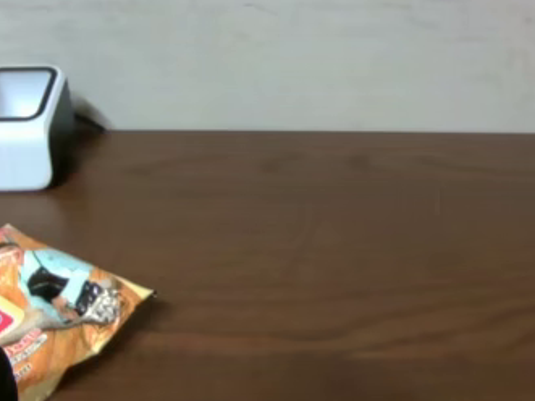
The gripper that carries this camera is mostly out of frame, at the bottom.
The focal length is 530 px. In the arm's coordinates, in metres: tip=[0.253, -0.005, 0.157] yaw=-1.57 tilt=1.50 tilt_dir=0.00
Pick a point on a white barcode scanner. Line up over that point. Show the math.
White barcode scanner: pixel (15, 122)
Where the gripper would land: below the image
Gap right in the image ≈ -0.233 m
Gap up in the image ≈ 0.369 m
Image right, in the arm's axes = (cos(yaw), sin(yaw)) = (cos(-1.57), sin(-1.57)) = (0.001, -1.000)
Image up, in the arm's axes = (-sin(yaw), cos(yaw)) = (1.000, 0.001)
Move = gap right × image right + gap up × image up = -0.233 × (0.001, -1.000) + 0.369 × (1.000, 0.001) = (0.369, 0.233) m
New position = tip + move = (0.253, -0.005) + (0.369, 0.233) = (0.622, 0.228) m
Length of the move = √(0.369² + 0.233²) = 0.436 m
Lined up already (within 0.02 m)? 0.436 ≥ 0.02, so no
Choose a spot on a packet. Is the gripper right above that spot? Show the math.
Packet: pixel (23, 299)
Where the gripper would land: below the image
Gap right in the image ≈ -0.148 m
Gap up in the image ≈ 0.169 m
Image right, in the arm's axes = (cos(yaw), sin(yaw)) = (cos(-1.57), sin(-1.57)) = (0.001, -1.000)
Image up, in the arm's axes = (-sin(yaw), cos(yaw)) = (1.000, 0.001)
Move = gap right × image right + gap up × image up = -0.148 × (0.001, -1.000) + 0.169 × (1.000, 0.001) = (0.169, 0.148) m
New position = tip + move = (0.253, -0.005) + (0.169, 0.148) = (0.422, 0.143) m
Length of the move = √(0.169² + 0.148²) = 0.225 m
Lined up (within 0.02 m)? 0.225 ≥ 0.02, so no
